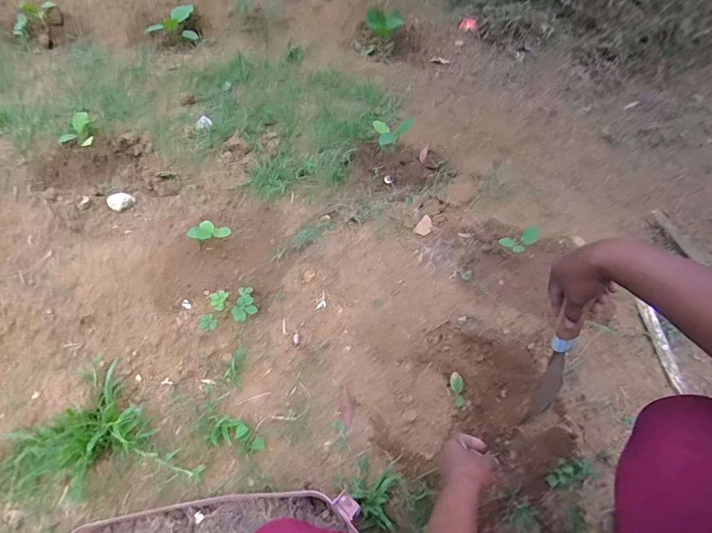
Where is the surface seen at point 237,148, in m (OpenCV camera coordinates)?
(-0.367, -0.367, 1.290)

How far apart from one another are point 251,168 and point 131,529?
903 mm

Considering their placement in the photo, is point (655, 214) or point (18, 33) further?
point (18, 33)

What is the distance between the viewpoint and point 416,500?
2.227 ft

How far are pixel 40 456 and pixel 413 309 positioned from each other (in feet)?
2.262

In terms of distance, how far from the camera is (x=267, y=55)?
179.0 centimetres

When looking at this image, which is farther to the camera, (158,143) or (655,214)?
(158,143)

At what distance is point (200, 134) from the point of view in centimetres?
133.5

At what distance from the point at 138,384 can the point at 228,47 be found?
1539 millimetres

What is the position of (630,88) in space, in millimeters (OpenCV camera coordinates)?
(1169, -757, 1774)

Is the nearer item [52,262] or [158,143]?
[52,262]

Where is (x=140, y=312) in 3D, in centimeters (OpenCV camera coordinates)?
(-43.6, 9.3, 84.4)

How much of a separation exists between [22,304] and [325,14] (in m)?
1.754

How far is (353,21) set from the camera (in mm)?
1985

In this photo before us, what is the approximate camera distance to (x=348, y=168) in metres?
1.300

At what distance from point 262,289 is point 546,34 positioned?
196.0 centimetres

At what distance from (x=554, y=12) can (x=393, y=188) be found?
5.906 feet

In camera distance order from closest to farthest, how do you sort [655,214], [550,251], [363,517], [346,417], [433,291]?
[363,517] < [346,417] < [433,291] < [550,251] < [655,214]

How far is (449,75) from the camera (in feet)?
5.770

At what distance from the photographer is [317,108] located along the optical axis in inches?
57.71

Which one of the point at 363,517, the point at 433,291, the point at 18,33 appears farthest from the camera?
the point at 18,33

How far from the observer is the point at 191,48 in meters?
1.784

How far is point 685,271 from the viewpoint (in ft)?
1.268
